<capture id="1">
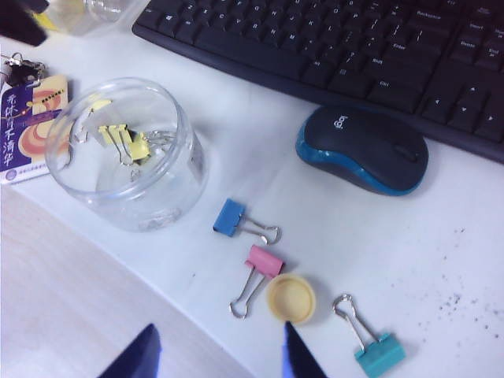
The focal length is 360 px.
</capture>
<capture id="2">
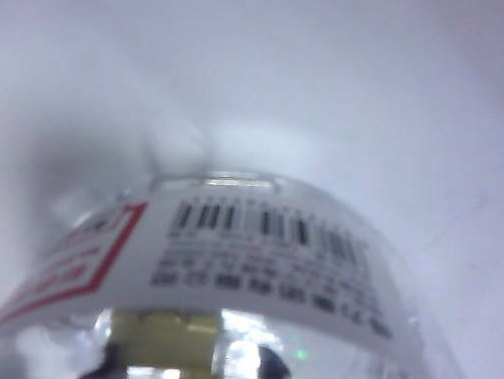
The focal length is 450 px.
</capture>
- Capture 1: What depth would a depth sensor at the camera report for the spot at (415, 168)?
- ~255 millimeters
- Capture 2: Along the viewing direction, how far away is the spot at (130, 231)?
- ~98 millimeters
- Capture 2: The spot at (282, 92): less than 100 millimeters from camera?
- yes
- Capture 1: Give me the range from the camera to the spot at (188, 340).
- ~299 millimeters
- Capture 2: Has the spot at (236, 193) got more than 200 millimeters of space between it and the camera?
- no
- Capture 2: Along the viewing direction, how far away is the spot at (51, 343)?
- ~109 millimeters
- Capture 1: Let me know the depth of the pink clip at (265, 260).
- ~251 millimeters
